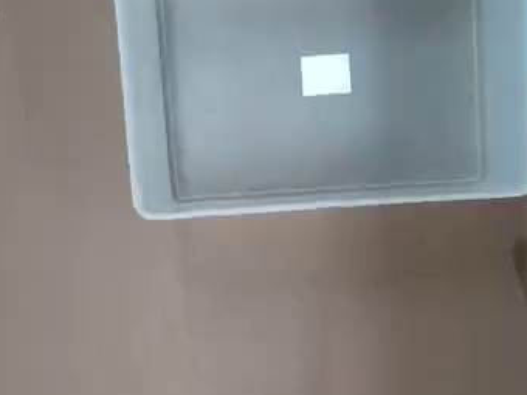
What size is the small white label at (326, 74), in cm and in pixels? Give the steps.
Actual size ≈ 4.3 cm
Edge pixels: (303, 76), (349, 73)
Size in pixels = sqrt((349 - 303)^2 + (76 - 73)^2) = 46 px
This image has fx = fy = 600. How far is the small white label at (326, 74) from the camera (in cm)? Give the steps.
Depth = focal length * actual size / size in pixels = 600 * 4.3 / 46 = 56.1 cm
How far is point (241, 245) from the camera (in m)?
0.580
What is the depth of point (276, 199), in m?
0.563
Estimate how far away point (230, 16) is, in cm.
55.3
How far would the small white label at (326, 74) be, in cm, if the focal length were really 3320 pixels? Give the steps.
Depth = focal length * actual size / size in pixels = 3320 * 4.3 / 46 = 310.3 cm
